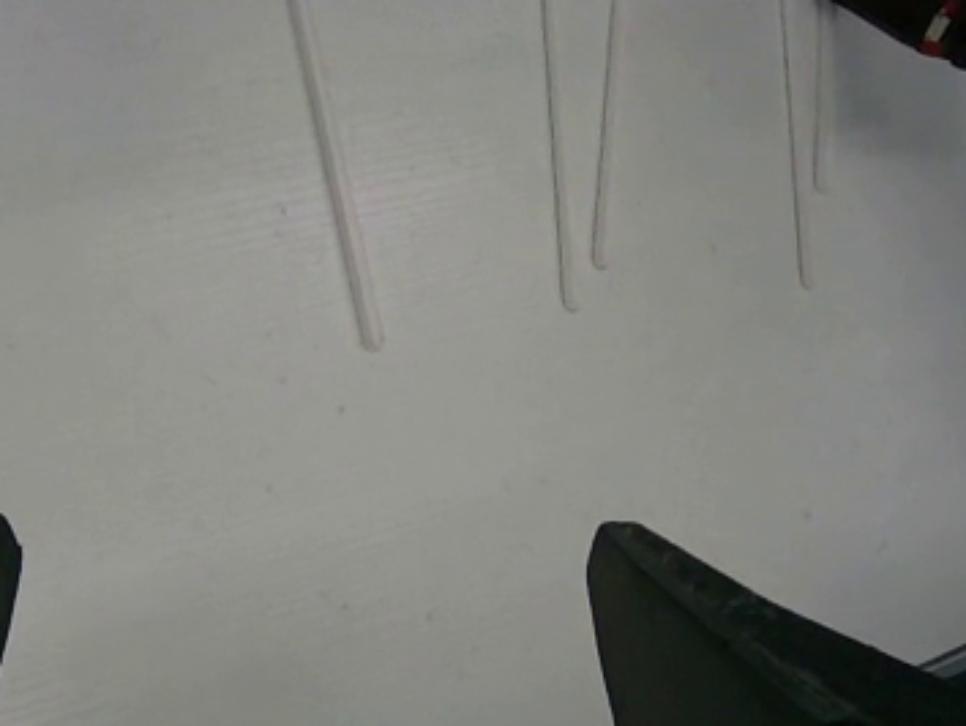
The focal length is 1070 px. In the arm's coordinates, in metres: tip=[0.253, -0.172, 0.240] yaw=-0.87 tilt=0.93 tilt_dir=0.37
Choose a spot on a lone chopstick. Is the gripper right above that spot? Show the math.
Lone chopstick: pixel (315, 102)
Where the gripper would land: (55, 455)
Offset right in the image: about 0.089 m
Offset up in the image: about 0.125 m
Image right, in the arm's axes = (cos(yaw), sin(yaw)) = (cos(-0.87), sin(-0.87)) = (0.645, -0.764)
Image up, in the arm's axes = (-sin(yaw), cos(yaw)) = (0.764, 0.645)
Move = offset right * image right + offset up * image up = 0.089 * (0.645, -0.764) + 0.125 * (0.764, 0.645) = (0.153, 0.013) m
Goal = tip + move = (0.253, -0.172) + (0.153, 0.013) = (0.406, -0.159) m
Distance to move = sqrt(0.153^2 + 0.013^2) = 0.154 m
Lined up (within 0.02 m)? 0.154 >= 0.02, so no
